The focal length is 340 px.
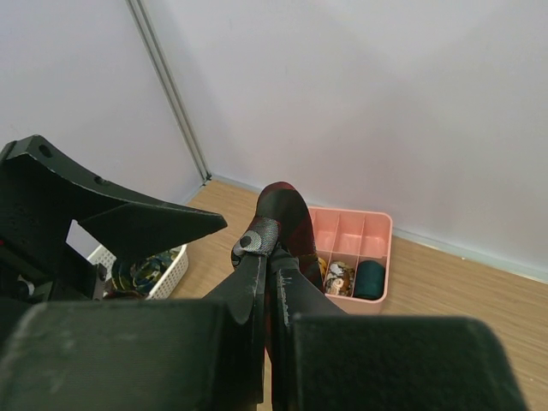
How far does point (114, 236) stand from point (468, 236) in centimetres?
75.8

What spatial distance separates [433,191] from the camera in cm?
71.8

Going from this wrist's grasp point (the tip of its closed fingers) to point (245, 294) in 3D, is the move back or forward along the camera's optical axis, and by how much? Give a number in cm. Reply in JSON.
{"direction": "back", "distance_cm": 6.5}

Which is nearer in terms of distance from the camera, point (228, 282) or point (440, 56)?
point (228, 282)

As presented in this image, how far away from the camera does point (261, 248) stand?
0.121 metres

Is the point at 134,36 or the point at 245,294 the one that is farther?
the point at 134,36

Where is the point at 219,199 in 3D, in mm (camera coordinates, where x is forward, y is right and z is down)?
(1045, -173, -19)

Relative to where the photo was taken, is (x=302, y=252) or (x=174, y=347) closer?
(x=174, y=347)

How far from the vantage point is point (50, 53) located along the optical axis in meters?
0.688

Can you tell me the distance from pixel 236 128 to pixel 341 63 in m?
0.374

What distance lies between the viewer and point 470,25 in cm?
49.2

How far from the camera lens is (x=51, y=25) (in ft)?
2.215

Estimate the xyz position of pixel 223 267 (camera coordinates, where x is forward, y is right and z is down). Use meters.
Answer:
(0.852, -0.131, 0.158)

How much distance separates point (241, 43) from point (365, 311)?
2.598 feet

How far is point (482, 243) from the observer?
73.9 centimetres

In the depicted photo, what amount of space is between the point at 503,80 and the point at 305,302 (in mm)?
599

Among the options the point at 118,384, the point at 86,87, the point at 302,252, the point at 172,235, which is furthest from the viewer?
the point at 86,87

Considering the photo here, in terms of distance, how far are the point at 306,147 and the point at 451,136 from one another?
1.093 ft

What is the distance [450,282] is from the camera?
2.337 ft

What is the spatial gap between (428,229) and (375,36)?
45.6 centimetres

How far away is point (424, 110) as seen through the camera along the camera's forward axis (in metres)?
0.613

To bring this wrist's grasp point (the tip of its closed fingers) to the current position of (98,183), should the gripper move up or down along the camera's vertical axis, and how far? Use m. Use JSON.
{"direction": "up", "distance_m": 0.031}

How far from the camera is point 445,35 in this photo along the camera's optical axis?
1.697 feet

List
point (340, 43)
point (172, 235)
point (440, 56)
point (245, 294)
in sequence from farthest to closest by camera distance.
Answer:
point (340, 43), point (440, 56), point (172, 235), point (245, 294)

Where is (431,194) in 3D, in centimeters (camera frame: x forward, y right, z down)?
(72.6, 34.1, -2.3)

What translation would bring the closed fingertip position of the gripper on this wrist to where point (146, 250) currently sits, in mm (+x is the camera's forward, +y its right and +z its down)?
(80, -85, 13)

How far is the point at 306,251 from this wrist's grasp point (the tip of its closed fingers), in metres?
0.018
